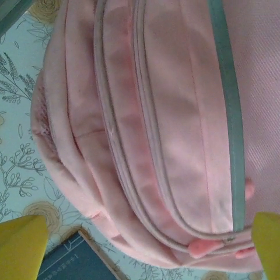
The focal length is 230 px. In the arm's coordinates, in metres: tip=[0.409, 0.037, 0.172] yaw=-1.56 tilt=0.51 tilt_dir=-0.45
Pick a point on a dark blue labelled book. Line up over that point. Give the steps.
Dark blue labelled book: pixel (71, 263)
Spot straight below the gripper: (122, 185)
Offset right in the picture ≈ -0.046 m
Offset up in the picture ≈ -0.089 m
Picture right, in the arm's axes = (cos(yaw), sin(yaw)) = (cos(-1.56), sin(-1.56)) = (0.011, -1.000)
Picture up, in the arm's axes = (-sin(yaw), cos(yaw)) = (1.000, 0.011)
Move = offset right * picture right + offset up * picture up = -0.046 * (0.011, -1.000) + (-0.089) * (1.000, 0.011) = (-0.090, 0.045) m
Target = tip + move = (0.409, 0.037) + (-0.090, 0.045) = (0.319, 0.082) m
Distance to move = sqrt((-0.090)^2 + 0.045^2) = 0.101 m
Lined up already (within 0.02 m)? 0.101 >= 0.02, so no
